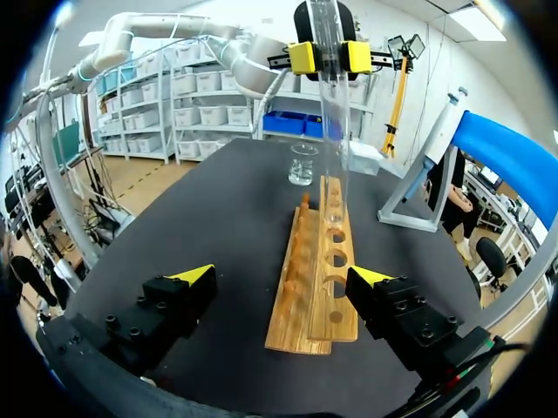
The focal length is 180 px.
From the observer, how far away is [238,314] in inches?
7.00

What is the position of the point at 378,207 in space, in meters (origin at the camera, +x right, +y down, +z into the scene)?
(0.222, 0.009, 0.384)

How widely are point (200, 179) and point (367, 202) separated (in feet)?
1.322

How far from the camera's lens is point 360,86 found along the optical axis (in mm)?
1363

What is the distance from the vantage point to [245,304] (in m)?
0.190

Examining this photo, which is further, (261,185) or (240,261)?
(261,185)

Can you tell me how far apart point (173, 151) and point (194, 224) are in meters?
2.636

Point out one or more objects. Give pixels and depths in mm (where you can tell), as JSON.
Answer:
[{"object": "beaker", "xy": [302, 164]}, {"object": "blue pipette stand", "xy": [502, 153]}, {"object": "tube", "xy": [329, 131]}, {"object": "rack", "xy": [317, 279], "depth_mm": 136}]

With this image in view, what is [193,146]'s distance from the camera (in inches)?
79.30

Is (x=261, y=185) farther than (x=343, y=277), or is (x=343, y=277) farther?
(x=261, y=185)

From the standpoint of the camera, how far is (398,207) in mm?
393

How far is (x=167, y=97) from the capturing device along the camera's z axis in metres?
1.871

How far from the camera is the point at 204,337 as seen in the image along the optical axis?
0.147m

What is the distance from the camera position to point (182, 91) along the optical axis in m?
1.597

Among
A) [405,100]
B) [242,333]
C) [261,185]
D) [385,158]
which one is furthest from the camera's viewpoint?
[405,100]

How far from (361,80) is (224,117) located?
5.017 feet

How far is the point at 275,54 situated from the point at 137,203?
1.934 m

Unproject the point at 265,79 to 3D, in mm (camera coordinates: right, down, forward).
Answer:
(-34, -247, 305)
